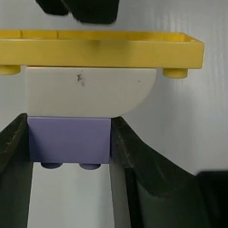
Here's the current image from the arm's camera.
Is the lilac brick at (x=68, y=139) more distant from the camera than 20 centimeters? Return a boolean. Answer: false
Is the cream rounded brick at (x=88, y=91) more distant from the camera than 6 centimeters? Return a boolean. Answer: true
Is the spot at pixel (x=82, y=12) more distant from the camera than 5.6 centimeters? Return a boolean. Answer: true
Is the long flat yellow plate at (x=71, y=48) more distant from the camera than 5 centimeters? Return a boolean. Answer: true
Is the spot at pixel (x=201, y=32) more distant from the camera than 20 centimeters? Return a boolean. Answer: true
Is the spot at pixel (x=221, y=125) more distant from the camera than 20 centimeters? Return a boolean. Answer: true
